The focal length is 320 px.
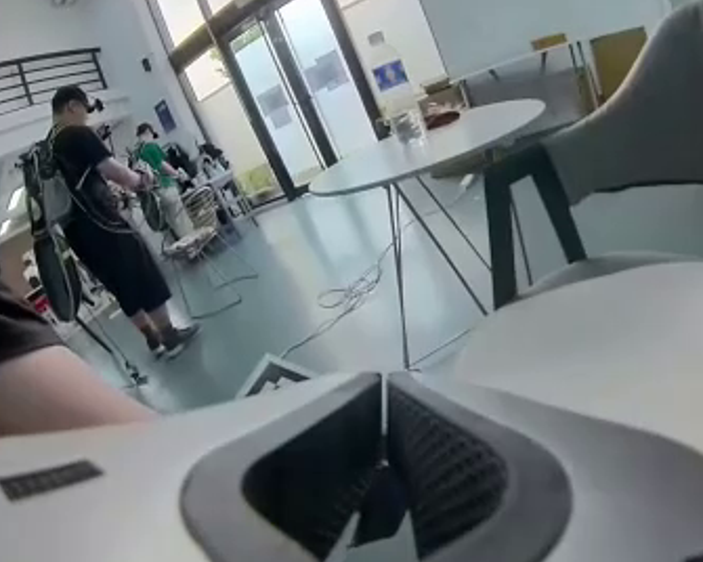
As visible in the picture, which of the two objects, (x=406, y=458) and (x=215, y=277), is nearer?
(x=406, y=458)

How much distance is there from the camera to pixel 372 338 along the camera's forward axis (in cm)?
131.2

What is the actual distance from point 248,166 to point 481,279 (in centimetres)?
391.7

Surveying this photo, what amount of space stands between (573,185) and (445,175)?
2184mm

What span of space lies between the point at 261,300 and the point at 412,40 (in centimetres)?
291.5

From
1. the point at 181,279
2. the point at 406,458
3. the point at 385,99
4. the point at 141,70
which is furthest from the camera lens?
the point at 141,70

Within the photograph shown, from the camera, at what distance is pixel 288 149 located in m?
3.87

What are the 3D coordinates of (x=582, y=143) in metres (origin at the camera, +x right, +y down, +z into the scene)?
(0.335, -0.188, 0.359)

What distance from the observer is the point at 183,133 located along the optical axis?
388.6 cm

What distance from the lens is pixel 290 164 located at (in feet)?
13.11

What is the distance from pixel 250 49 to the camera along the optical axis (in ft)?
10.52

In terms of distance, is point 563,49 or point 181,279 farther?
point 181,279

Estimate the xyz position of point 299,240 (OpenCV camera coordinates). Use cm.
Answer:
(-45.4, -34.5, 270.7)

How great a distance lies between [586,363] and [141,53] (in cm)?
549.5

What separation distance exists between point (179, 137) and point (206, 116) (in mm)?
494

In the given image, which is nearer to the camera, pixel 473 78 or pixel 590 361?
pixel 590 361

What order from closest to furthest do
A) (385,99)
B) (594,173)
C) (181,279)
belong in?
(594,173)
(385,99)
(181,279)

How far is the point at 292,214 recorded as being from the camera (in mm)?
3493

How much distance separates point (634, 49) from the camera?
1729 mm

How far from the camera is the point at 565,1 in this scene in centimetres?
174.3

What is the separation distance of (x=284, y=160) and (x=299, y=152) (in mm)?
267

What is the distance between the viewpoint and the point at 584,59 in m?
1.92

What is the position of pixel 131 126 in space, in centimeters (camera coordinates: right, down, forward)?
(-353.7, -225.3, 409.5)
